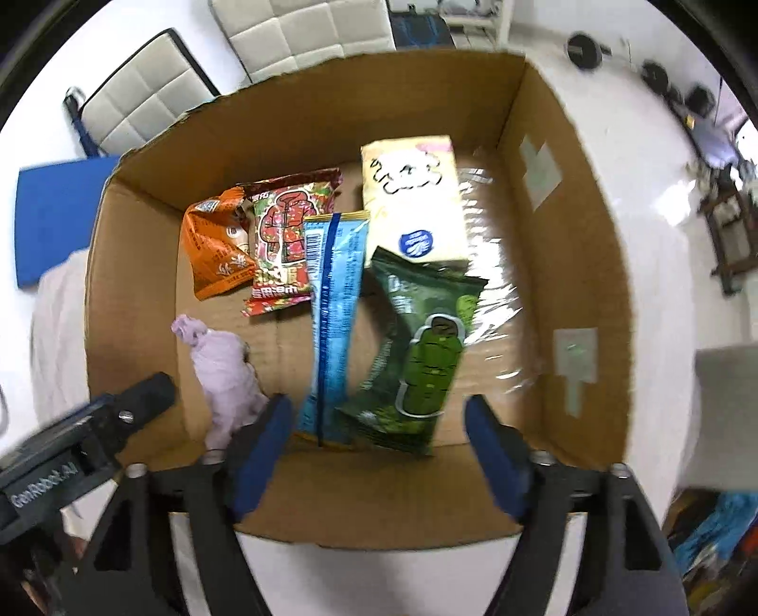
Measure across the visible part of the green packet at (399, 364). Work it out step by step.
Actual size ≈ 10.7 cm
Endpoints: (375, 444), (431, 264)
Size in the image = √((431 − 375)² + (444 − 264)²) = 189 px
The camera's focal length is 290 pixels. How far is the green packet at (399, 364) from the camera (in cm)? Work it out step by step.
Distance from the camera = focal length × actual size / size in the image = 290 × 10.7 / 189 = 16.4 cm
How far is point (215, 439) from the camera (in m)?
0.171
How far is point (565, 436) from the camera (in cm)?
14.9
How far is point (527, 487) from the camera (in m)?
0.063
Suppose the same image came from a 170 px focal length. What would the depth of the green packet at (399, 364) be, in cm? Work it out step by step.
Distance from the camera = focal length × actual size / size in the image = 170 × 10.7 / 189 = 9.6 cm
